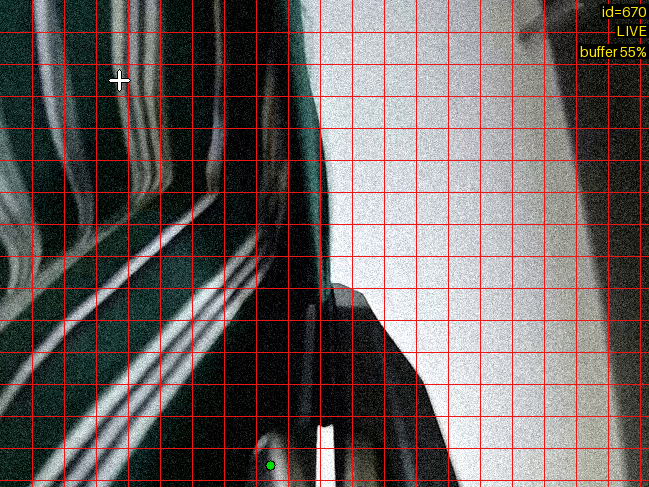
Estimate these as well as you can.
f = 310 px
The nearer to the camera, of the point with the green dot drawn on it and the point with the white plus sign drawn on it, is the point with the green dot drawn on it.
